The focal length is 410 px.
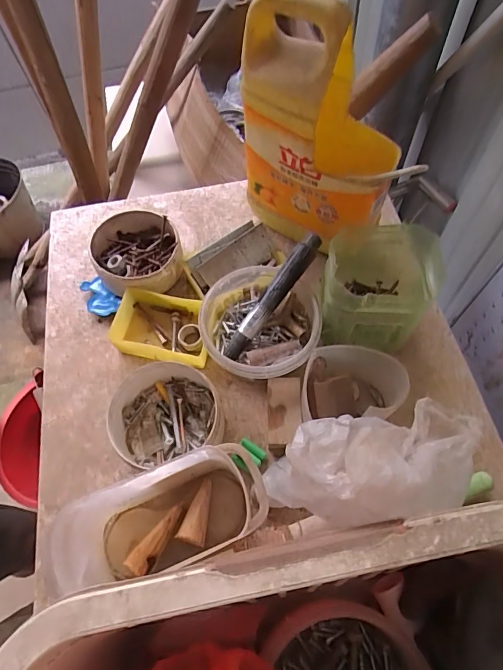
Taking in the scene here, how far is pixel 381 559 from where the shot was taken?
19.5cm

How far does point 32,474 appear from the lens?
83.1cm

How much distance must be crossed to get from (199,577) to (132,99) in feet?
3.754

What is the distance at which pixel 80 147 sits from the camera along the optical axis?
73.2 centimetres

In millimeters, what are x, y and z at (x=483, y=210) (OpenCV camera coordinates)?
(329, -178, 582)

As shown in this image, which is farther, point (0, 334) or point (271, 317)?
point (0, 334)

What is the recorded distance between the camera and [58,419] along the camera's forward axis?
1.289 ft

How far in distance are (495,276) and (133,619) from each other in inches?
21.17

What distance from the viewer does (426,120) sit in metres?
0.634

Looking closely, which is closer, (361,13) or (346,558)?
(346,558)

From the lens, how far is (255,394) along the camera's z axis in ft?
1.293

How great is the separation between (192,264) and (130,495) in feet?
0.767

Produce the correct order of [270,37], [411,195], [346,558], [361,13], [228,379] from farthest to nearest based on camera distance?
[361,13] → [411,195] → [228,379] → [270,37] → [346,558]

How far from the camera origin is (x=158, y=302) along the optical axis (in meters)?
0.426

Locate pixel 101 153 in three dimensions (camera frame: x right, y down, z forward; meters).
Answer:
(-0.381, -0.461, 1.039)

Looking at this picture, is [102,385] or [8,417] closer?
[102,385]

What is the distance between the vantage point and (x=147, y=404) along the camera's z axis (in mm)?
393

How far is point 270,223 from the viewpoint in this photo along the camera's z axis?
46.0cm

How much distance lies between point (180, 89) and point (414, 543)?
3.405 ft

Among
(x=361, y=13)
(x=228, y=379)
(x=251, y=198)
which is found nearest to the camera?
(x=228, y=379)

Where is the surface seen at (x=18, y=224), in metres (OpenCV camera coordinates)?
(-0.859, -0.409, 1.512)

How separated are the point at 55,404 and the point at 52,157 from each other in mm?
1748

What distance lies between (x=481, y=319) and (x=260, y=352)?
1.189 feet
